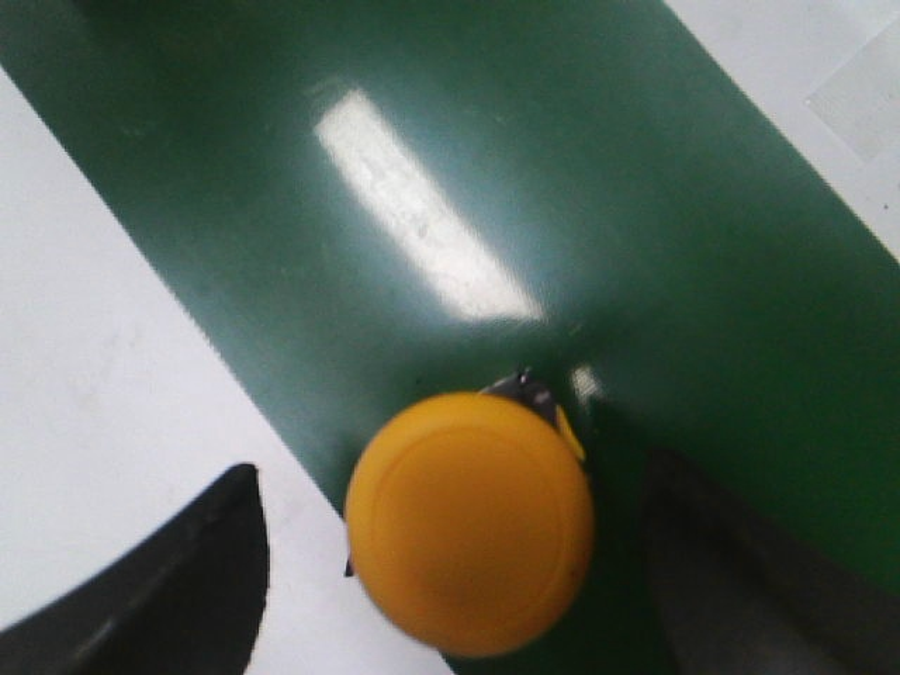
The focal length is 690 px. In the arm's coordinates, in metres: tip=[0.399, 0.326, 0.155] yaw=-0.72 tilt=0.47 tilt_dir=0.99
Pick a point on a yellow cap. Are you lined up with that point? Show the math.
Yellow cap: at (470, 513)
Where the gripper would land: (463, 511)
Offset right in the image ≈ 0.002 m
Offset up in the image ≈ 0.005 m
Image right, in the arm's axes = (cos(yaw), sin(yaw)) = (cos(-0.72), sin(-0.72)) = (0.752, -0.659)
Image up, in the arm's axes = (-sin(yaw), cos(yaw)) = (0.659, 0.752)
Move = offset right · image right + offset up · image up = 0.002 · (0.752, -0.659) + 0.005 · (0.659, 0.752) = (0.005, 0.002) m
New position = tip + move = (0.399, 0.326) + (0.005, 0.002) = (0.404, 0.328) m
Distance to move = √(0.005² + 0.002²) = 0.005 m
Lined up (within 0.02 m)? 0.005 < 0.02, so yes
